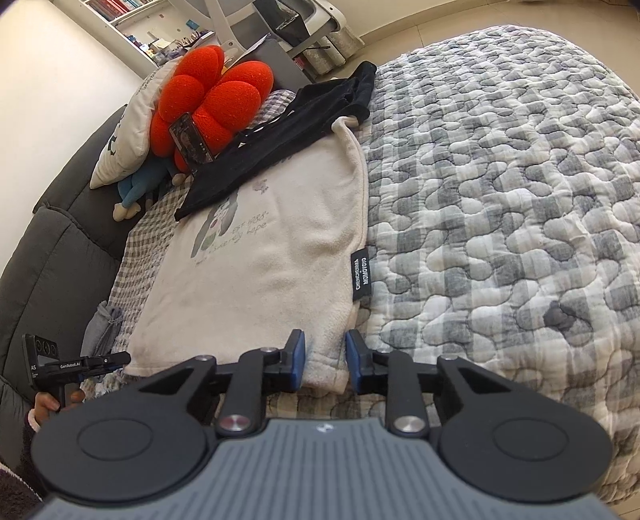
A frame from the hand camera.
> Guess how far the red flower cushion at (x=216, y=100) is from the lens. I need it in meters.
Approximately 0.581 m
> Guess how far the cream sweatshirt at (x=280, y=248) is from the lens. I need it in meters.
Approximately 0.259 m
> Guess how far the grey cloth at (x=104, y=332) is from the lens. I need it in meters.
Approximately 0.509 m
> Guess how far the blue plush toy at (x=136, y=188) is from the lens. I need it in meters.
Approximately 0.744 m
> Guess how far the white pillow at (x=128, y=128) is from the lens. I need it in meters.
Approximately 0.615 m
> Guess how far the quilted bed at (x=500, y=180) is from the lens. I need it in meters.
Approximately 0.163 m
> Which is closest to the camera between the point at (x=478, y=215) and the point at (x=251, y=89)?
The point at (x=478, y=215)
